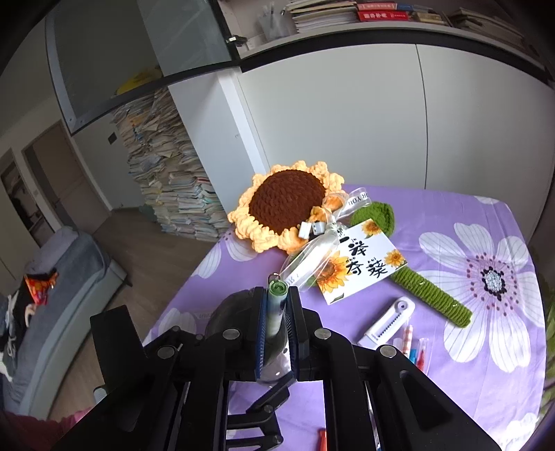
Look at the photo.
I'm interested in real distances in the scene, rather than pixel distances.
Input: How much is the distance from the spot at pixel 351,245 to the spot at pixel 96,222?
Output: 397.5 cm
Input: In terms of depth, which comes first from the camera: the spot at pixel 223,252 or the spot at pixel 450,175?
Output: The spot at pixel 223,252
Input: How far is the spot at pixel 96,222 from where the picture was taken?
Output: 268.6 cm
